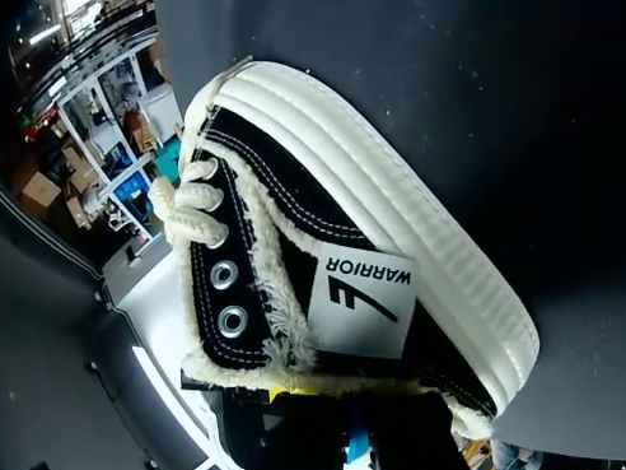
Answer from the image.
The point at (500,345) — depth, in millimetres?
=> around 70 millimetres
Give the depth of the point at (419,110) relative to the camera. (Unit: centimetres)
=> around 7.9 centimetres
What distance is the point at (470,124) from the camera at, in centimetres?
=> around 6.6 centimetres
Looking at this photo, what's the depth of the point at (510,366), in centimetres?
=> around 6.9 centimetres
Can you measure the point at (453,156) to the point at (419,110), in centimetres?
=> around 2.0 centimetres
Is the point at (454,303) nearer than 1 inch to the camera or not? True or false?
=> false
